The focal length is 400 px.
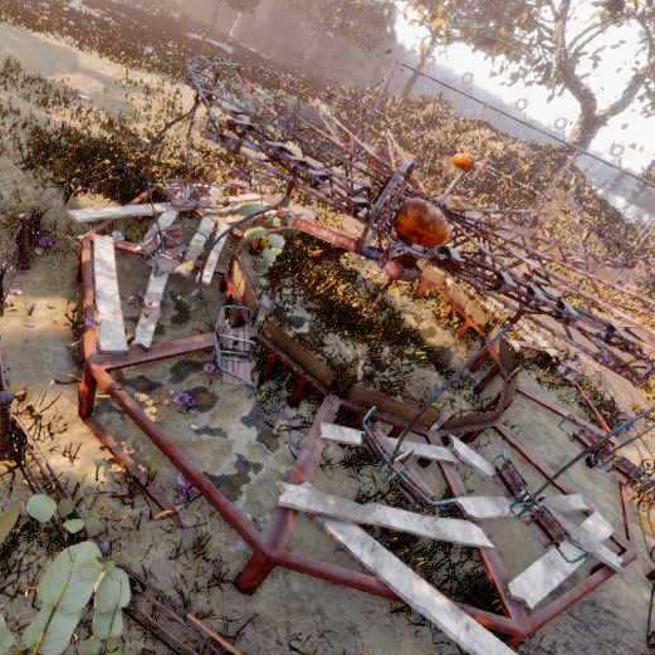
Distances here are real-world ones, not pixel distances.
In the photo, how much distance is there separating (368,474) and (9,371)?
5930mm

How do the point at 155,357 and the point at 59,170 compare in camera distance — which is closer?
the point at 155,357

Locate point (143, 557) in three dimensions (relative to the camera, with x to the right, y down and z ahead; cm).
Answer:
(-209, 258, 461)

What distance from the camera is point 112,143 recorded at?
10.9 metres

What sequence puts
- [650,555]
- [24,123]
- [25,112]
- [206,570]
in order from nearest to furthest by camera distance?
[206,570] < [650,555] < [24,123] < [25,112]

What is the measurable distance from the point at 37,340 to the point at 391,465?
582 centimetres

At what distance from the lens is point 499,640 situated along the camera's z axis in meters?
4.72

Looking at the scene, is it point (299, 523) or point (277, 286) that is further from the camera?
point (277, 286)

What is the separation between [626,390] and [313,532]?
12945mm

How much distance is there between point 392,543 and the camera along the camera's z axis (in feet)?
19.8

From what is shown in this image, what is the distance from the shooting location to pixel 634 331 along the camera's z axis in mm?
21140

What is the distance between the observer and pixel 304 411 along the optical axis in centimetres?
710

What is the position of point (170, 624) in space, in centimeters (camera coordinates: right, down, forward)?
(-169, 315, 442)

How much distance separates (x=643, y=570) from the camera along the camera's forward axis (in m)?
8.03

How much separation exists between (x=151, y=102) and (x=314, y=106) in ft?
29.3

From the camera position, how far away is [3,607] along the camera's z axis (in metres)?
3.93

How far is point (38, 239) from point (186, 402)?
183 inches

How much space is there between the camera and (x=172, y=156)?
12.5 m

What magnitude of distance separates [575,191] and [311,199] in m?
29.1

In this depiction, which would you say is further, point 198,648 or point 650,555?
point 650,555

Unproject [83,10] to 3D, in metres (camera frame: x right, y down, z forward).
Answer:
(-15.67, -20.36, 23.57)

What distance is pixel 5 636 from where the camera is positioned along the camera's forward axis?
2.65 metres

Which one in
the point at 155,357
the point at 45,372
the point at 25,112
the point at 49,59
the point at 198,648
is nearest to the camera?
the point at 198,648
